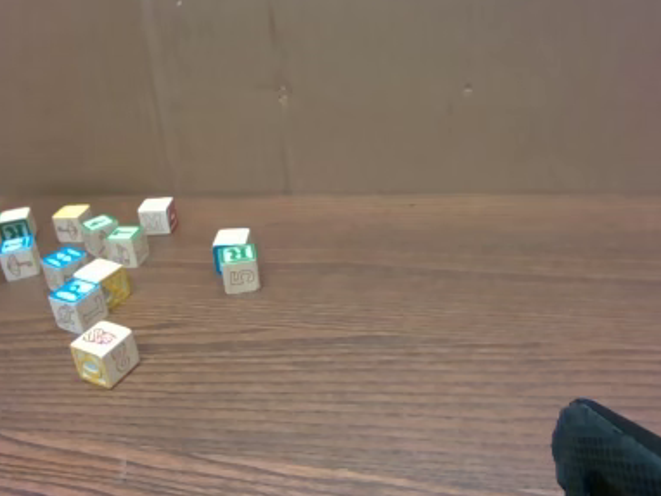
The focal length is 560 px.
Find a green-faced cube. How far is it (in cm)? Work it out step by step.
Pixel: (241, 273)
Opposite edges: (236, 246), (242, 291)
Span in pixels = sqrt((242 - 236)^2 + (291 - 246)^2) = 45 px
Real span ≈ 3.8 cm
Distance from the camera = focal length * real span / span in pixels = 560 * 3.8 / 45 = 47.3 cm
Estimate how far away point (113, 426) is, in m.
0.351
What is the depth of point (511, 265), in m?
0.472
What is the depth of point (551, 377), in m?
0.351
